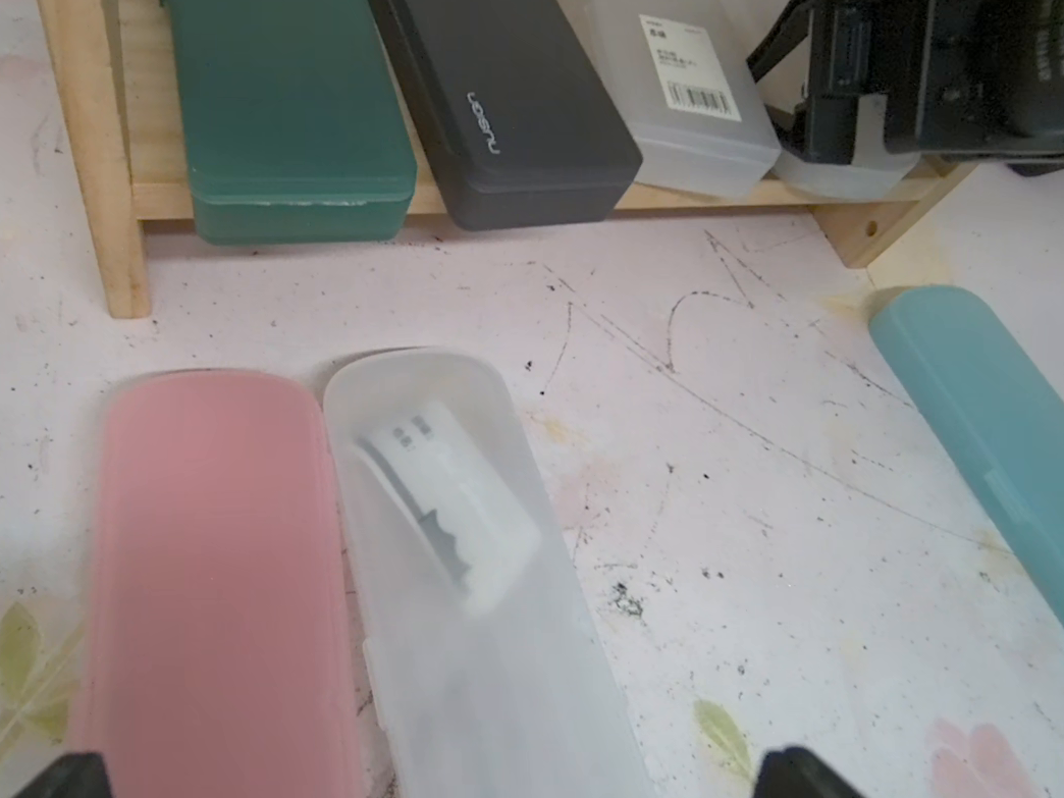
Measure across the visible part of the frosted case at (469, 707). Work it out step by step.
Physical span: about 8.3 cm
Edge pixels: (383, 729), (613, 673)
Span in pixels = sqrt((613 - 383)^2 + (729 - 673)^2) = 237 px
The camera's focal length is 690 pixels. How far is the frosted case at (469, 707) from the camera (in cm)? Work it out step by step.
Distance = focal length * physical span / span in pixels = 690 * 8.3 / 237 = 24.2 cm
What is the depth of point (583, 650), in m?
0.245
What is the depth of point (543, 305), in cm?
32.3
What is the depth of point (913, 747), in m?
0.259
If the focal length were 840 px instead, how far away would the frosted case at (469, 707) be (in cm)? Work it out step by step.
Distance = focal length * physical span / span in pixels = 840 * 8.3 / 237 = 29.4 cm
